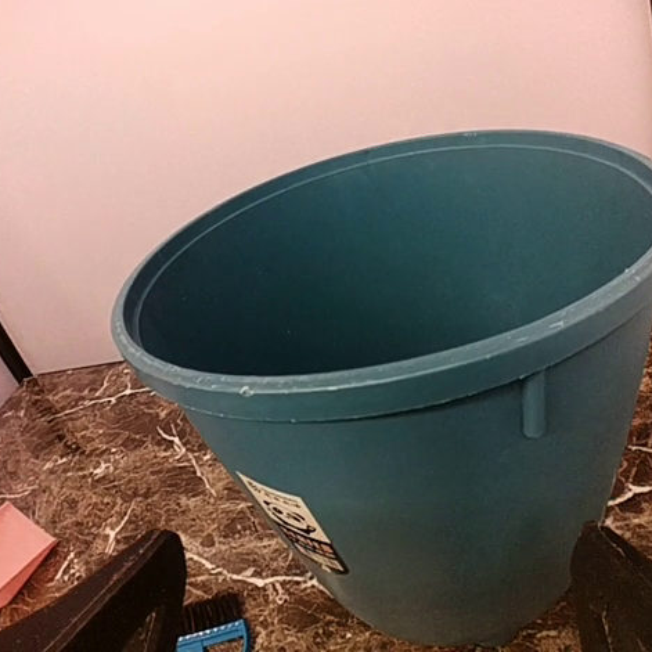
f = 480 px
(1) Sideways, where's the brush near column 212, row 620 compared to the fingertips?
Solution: 0.133 m left
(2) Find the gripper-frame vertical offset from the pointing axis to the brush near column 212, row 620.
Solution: 0.266 m down
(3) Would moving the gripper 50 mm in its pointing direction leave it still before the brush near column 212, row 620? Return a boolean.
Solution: true
